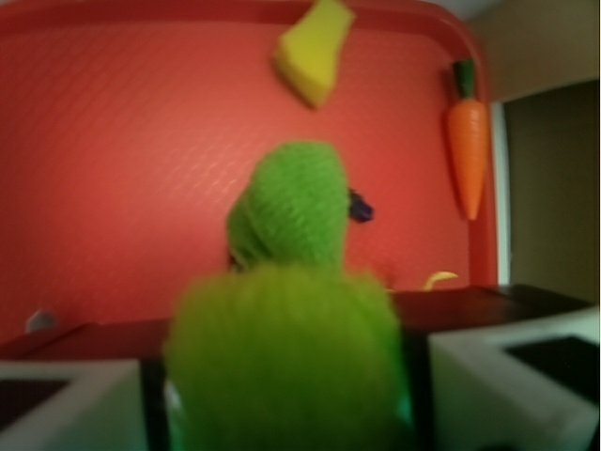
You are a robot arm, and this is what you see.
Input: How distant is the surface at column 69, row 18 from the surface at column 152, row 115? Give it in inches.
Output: 2.9
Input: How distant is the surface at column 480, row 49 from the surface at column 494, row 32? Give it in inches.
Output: 0.6
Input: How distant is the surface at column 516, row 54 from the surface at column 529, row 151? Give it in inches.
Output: 3.5
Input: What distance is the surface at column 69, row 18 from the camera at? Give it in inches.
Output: 6.5
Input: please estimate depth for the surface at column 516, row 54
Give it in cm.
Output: 21.4
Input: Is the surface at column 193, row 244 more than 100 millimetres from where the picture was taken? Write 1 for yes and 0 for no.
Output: 1
